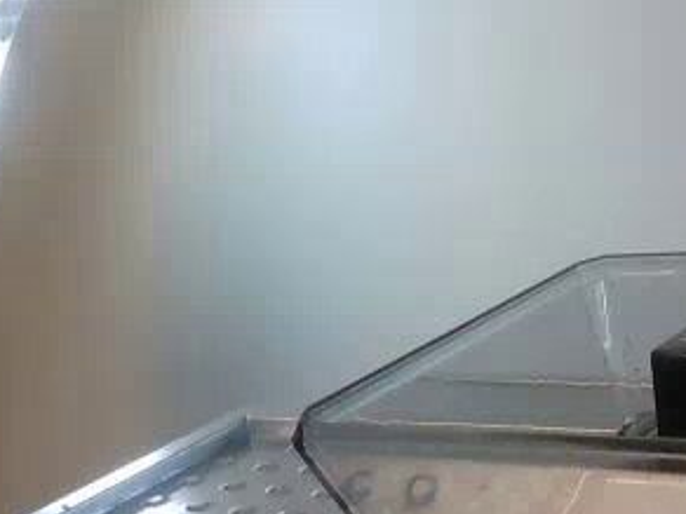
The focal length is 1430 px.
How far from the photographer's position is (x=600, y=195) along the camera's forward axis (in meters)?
1.14

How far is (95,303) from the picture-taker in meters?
1.44

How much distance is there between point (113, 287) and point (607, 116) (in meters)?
0.55

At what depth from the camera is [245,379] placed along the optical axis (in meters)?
1.37

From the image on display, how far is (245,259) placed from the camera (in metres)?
1.34

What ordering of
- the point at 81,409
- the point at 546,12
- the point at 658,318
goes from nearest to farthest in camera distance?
the point at 658,318 < the point at 546,12 < the point at 81,409

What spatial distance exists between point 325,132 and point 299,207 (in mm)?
76

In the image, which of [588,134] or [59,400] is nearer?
[588,134]

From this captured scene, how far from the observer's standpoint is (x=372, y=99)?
123.3cm

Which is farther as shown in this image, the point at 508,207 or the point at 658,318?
the point at 508,207

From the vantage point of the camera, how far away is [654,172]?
3.653 ft

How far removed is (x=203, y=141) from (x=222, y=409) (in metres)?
0.26

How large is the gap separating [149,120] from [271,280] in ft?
0.65

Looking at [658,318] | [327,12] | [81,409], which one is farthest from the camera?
[81,409]

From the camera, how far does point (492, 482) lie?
0.28 meters

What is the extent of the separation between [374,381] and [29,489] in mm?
1261

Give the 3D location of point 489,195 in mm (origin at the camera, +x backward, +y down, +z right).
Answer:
(-1192, -51, 122)

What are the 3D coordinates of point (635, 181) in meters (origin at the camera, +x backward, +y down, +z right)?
(-1.123, -0.059, 0.228)

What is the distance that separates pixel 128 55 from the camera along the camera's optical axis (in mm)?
1365

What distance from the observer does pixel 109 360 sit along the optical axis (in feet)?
4.74

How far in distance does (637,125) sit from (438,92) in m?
0.17

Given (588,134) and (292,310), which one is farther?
(292,310)

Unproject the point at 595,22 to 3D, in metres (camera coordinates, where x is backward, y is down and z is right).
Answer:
(-1.114, -0.182, 0.195)
